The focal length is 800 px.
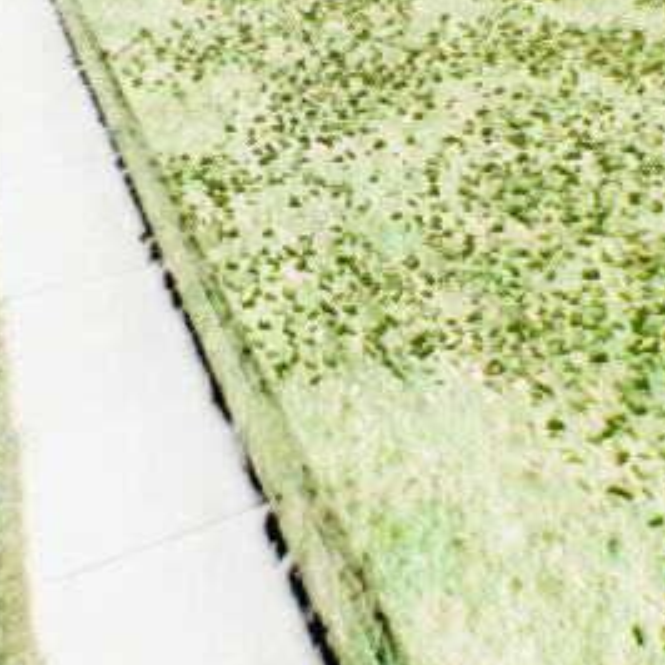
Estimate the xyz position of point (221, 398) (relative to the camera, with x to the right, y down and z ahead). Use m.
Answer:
(-0.67, 0.35, 4.95)

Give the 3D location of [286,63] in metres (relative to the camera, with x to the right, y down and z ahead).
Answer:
(-0.54, -3.18, 8.99)

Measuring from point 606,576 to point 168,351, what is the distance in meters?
2.75

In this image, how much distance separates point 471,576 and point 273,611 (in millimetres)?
984

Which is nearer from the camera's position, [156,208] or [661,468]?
[661,468]

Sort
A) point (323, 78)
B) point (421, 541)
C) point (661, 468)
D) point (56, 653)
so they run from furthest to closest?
point (323, 78) > point (661, 468) > point (421, 541) > point (56, 653)

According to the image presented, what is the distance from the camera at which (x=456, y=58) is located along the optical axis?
30.1 feet

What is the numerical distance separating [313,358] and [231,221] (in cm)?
171

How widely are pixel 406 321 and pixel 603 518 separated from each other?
1758mm

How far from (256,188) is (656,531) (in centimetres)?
396

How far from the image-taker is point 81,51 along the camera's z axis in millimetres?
8940

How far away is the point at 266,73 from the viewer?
8772 mm

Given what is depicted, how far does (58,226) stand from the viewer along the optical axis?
246 inches

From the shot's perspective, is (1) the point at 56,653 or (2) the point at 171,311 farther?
(2) the point at 171,311

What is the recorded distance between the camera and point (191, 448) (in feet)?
15.3

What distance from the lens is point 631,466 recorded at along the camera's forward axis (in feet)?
15.6

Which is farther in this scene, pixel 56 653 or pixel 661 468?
pixel 661 468

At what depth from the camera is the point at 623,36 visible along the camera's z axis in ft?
32.4

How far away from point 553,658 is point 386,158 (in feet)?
14.8

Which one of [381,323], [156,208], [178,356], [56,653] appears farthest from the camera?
[156,208]

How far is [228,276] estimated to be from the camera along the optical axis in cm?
598

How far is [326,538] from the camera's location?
14.1 feet

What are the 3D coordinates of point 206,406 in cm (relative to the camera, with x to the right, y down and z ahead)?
(-75, 39, 491)
